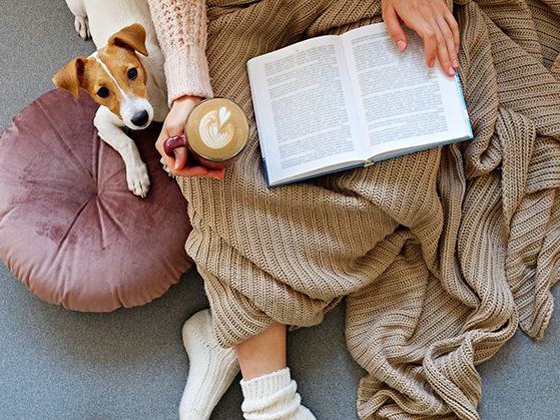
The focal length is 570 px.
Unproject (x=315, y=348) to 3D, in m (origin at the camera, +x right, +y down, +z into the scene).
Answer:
(0.09, 0.35, 1.43)

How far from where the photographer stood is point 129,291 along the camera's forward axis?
4.30 ft

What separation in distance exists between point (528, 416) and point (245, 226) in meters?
0.80

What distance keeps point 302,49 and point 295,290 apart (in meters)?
0.51

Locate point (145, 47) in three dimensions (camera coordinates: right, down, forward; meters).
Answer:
(-0.28, -0.34, 1.20)

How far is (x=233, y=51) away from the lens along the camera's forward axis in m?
1.21

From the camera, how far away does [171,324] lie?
146 centimetres

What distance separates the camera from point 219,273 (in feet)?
3.98

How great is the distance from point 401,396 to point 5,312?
40.1 inches

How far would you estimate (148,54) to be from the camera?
1233 millimetres

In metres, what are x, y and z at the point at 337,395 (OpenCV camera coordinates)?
(0.14, 0.45, 1.39)

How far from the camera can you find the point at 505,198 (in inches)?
50.8

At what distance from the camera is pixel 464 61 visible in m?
1.29

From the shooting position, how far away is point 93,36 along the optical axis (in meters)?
1.32

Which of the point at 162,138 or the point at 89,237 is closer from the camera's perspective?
the point at 162,138

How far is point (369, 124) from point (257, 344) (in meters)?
0.55

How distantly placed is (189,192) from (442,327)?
0.66 metres

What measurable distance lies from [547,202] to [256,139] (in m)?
0.68

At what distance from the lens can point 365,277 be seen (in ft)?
4.19

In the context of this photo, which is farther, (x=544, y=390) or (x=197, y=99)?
(x=544, y=390)

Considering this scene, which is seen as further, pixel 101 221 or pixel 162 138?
pixel 101 221
